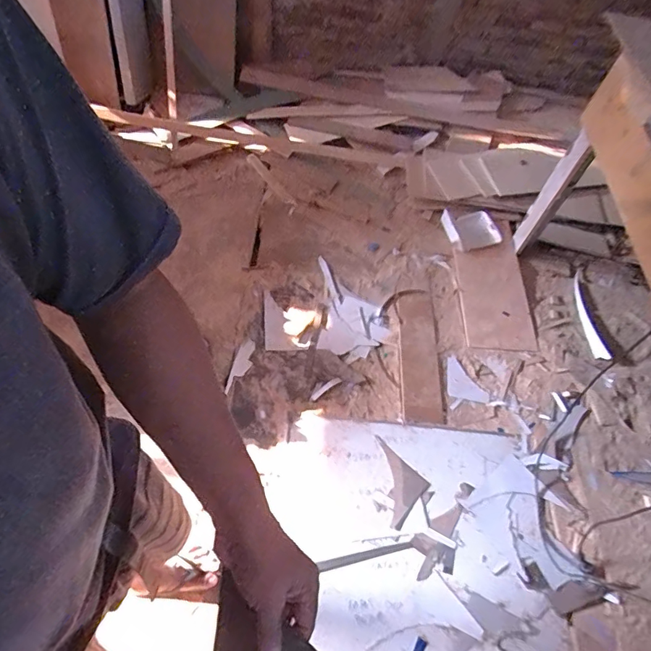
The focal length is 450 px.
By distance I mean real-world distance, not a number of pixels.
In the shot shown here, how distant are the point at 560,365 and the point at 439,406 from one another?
463 millimetres

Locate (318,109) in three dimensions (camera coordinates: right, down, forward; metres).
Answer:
(-0.033, -1.009, 2.111)

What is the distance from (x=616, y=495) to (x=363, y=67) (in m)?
2.03

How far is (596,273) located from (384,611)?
1.46 m

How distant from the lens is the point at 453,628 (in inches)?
44.53

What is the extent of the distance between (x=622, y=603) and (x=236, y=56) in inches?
94.85

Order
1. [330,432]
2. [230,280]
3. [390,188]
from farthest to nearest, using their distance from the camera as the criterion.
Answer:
[390,188], [230,280], [330,432]

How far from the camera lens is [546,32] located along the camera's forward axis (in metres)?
2.00

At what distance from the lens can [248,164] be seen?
6.377 ft

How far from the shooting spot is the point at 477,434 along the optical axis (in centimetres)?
142.7

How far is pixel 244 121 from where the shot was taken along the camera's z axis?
78.84 inches

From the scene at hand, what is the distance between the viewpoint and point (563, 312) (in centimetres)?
171.3

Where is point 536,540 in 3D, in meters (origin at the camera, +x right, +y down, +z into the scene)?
(0.591, 0.603, 1.265)

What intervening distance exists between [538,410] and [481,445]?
0.24 m

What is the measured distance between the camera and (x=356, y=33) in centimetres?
209.0

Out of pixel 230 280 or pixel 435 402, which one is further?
pixel 230 280

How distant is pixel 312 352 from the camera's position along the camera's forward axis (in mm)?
1536

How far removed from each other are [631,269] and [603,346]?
1.250 feet

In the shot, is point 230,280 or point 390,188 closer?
point 230,280

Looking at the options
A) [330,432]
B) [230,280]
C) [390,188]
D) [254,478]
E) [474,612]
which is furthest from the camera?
[390,188]

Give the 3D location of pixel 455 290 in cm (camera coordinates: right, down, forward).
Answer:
(49.2, -13.2, 170.7)

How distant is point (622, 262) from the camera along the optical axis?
1804mm

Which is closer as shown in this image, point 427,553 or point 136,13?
point 427,553
